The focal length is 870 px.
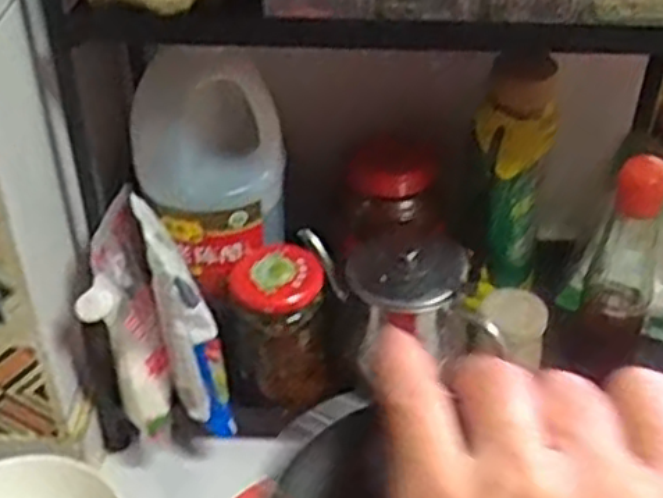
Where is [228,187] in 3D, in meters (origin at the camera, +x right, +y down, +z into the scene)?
(-0.080, -0.049, 0.686)

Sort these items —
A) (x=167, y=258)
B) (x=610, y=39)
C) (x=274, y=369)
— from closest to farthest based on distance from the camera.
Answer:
(x=610, y=39) < (x=167, y=258) < (x=274, y=369)

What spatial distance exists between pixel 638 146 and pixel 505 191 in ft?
0.530

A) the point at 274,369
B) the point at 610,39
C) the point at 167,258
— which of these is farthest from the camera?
the point at 274,369

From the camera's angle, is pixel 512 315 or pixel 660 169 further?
pixel 512 315

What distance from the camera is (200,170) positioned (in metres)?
0.673

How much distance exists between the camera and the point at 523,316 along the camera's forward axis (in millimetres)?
723

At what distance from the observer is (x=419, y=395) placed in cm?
21.7

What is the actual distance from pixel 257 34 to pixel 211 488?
0.373 m

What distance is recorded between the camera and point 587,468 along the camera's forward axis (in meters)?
0.193

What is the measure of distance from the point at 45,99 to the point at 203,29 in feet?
0.438

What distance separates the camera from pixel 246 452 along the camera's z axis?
72.0 cm

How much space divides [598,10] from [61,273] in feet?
1.388

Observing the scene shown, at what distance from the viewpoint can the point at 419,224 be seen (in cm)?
72.2

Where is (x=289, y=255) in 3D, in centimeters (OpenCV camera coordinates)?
(-3.2, 0.5, 67.6)

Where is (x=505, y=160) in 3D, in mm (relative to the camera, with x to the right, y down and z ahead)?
(142, -72, 708)

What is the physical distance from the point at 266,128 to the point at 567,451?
0.501 meters

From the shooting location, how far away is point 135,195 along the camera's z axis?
685 mm

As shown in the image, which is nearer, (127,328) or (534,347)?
(127,328)

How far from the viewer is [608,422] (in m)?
0.214

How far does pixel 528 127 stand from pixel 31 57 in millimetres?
376

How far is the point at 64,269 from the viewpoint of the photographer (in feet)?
2.184

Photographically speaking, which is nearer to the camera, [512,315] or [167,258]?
[167,258]
